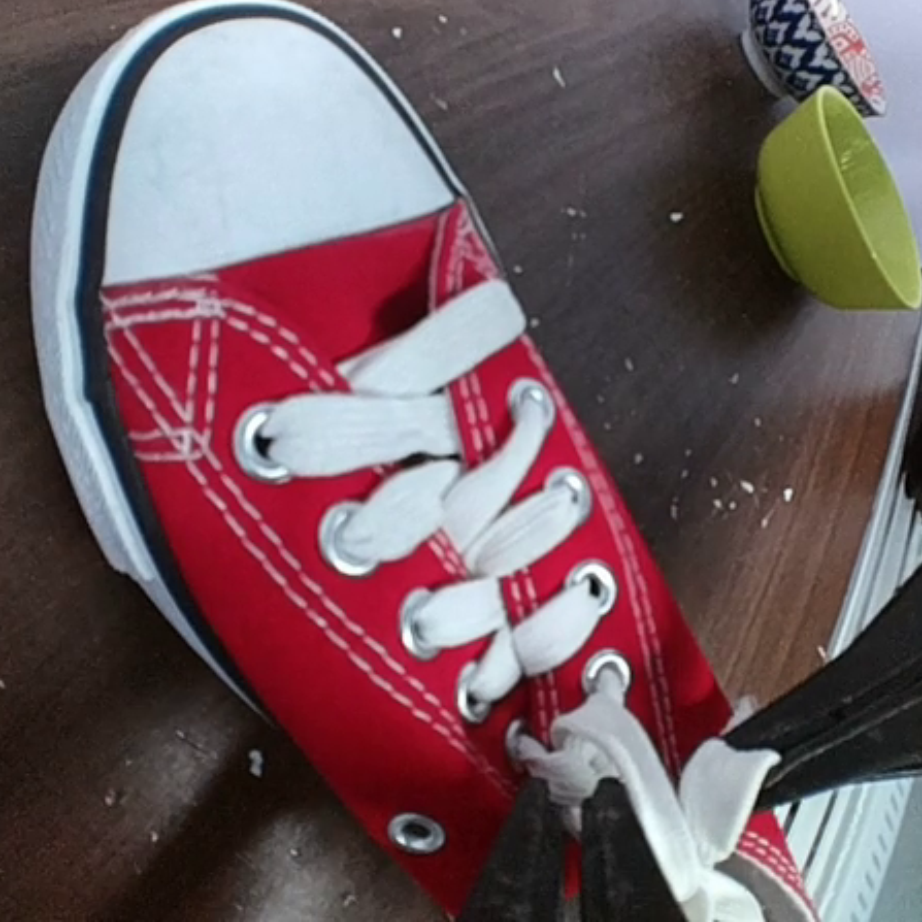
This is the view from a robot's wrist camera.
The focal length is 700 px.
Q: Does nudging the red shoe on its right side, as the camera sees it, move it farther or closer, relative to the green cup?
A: farther
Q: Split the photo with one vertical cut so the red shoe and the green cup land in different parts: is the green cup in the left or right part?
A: right
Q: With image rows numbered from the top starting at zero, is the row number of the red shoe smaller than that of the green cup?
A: no
